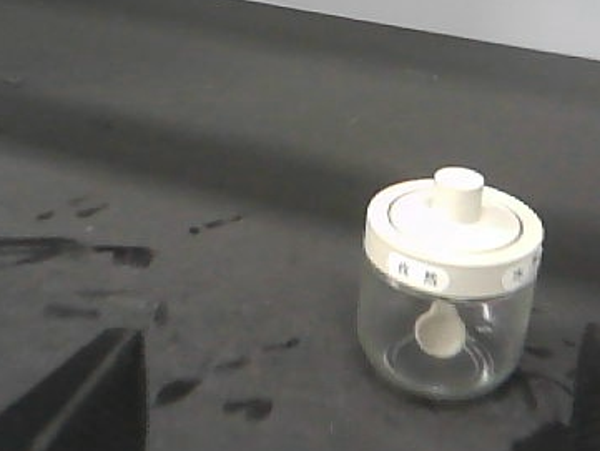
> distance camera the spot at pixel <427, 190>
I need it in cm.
Roughly 39.4 centimetres from the viewpoint.
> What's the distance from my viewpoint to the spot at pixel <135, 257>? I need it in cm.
I'd say 48.5 centimetres.
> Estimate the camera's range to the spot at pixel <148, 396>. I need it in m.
I'd say 0.384 metres.
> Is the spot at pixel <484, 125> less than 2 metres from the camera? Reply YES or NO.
YES
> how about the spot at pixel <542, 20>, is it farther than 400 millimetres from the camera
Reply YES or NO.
YES
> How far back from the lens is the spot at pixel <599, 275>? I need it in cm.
Somewhere near 48.3 centimetres.
